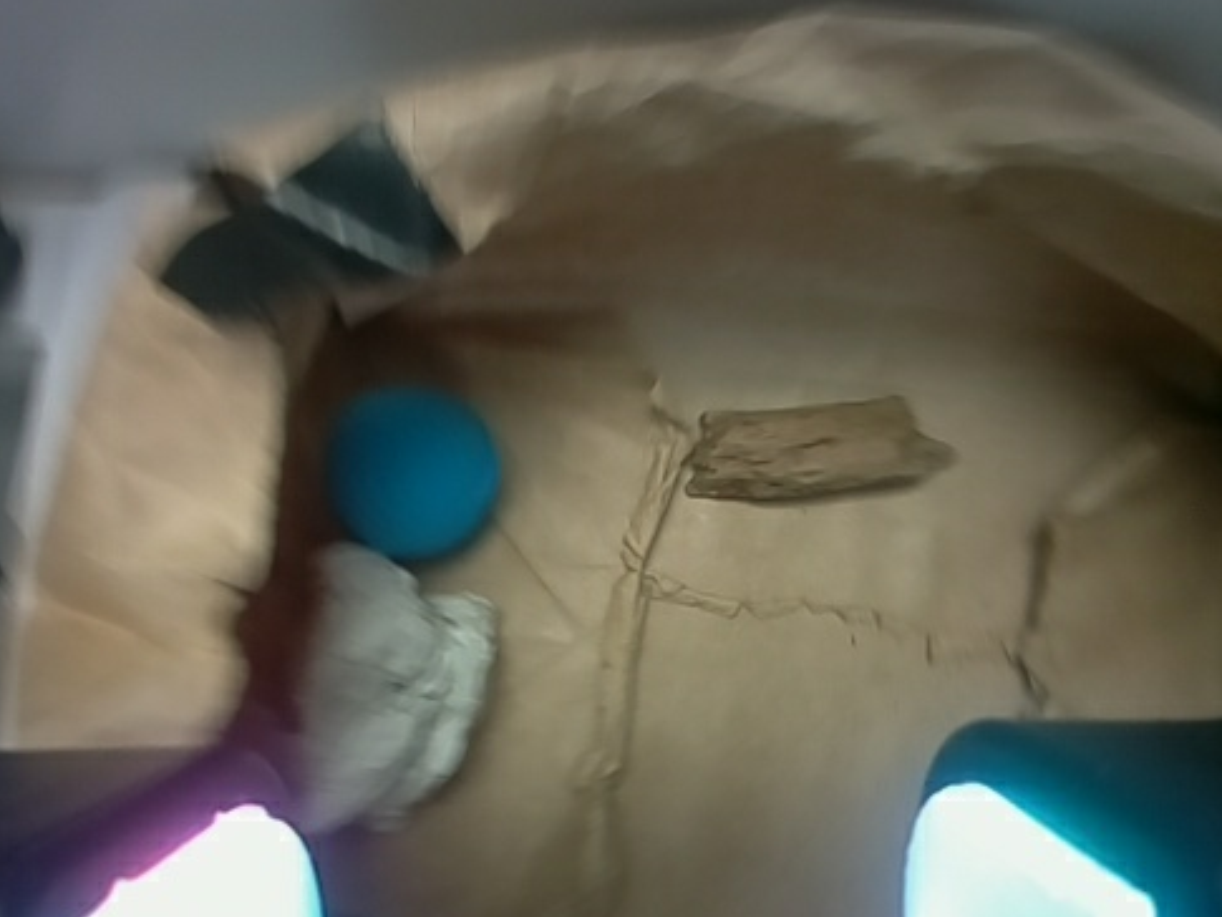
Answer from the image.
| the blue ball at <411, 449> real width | 3.9 centimetres |
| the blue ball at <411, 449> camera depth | 19.3 centimetres |
